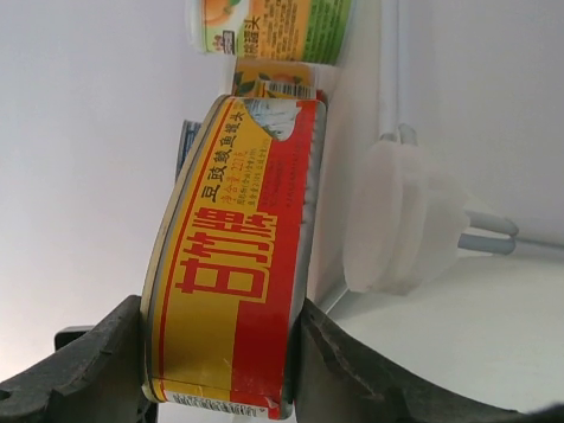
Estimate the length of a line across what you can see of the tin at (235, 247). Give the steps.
Real span ~ 4.4 cm
Edge pixels: (157, 238), (309, 257)
Span in the image = sqrt((309 - 157)**2 + (257 - 238)**2) = 153 px
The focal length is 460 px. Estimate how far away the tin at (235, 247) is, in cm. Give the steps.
Depth = focal length * real span / span in the image = 460 * 4.4 / 153 = 13.2 cm
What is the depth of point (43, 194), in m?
0.645
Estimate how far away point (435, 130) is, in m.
0.118
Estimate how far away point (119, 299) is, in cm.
70.3
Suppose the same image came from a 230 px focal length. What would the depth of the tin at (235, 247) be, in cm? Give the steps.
Depth = focal length * real span / span in the image = 230 * 4.4 / 153 = 6.6 cm
